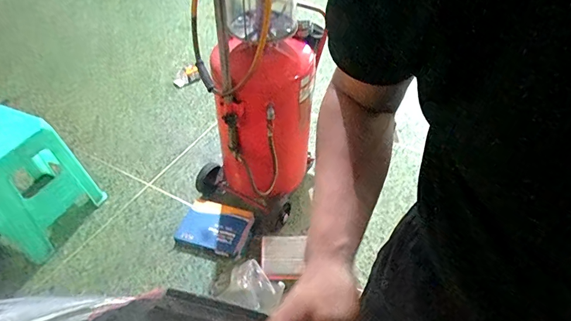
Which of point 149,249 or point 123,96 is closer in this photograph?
point 149,249

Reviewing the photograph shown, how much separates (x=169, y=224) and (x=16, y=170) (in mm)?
588

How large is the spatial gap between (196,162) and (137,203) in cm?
31.9

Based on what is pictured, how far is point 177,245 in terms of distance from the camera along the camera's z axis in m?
1.533

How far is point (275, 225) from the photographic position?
1587mm

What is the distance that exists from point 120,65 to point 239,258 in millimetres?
1237

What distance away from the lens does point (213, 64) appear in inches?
48.96

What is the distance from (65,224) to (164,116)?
0.780 m

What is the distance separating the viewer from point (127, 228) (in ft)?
5.205

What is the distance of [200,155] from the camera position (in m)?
1.859

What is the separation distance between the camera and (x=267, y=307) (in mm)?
1325

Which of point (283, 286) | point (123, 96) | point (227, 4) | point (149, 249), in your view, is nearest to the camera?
point (227, 4)

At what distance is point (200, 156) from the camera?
186.7 centimetres

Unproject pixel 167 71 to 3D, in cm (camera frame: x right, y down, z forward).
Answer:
(-77.4, -58.6, 251.3)

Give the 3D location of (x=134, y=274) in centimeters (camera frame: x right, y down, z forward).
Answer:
(-56.9, 42.8, 144.0)

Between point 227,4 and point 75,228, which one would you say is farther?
point 75,228

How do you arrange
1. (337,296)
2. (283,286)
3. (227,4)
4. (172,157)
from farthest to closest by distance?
(172,157) → (283,286) → (227,4) → (337,296)

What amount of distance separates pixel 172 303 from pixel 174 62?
223.8 centimetres

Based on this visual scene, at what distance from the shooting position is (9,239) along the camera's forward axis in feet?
4.577

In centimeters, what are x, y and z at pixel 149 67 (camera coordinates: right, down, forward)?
(-82.9, -56.5, 233.2)

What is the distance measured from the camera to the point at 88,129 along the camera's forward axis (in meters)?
1.896

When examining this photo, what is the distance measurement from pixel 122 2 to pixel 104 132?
36.85 inches
